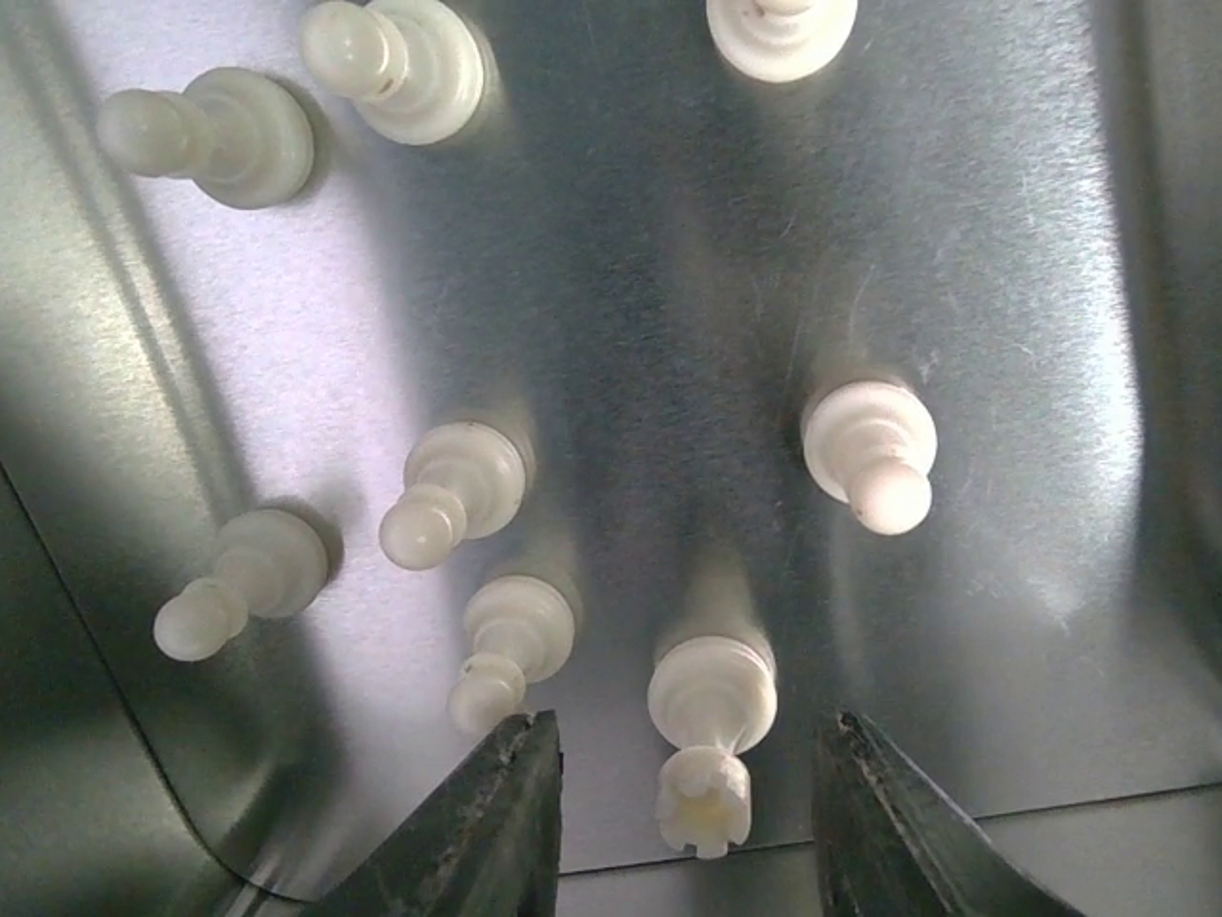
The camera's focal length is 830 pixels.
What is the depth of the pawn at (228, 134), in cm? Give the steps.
Actual size ≈ 2.2 cm
Edge pixels: (112, 96), (311, 162)
Size in the image = √((311 - 112)² + (162 - 96)²) = 210 px
Distance from the camera = focal length · actual size / size in the image = 830 · 2.2 / 210 = 8.7 cm
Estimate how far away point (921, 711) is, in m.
0.117
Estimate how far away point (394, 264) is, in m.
0.103
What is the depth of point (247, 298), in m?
0.106
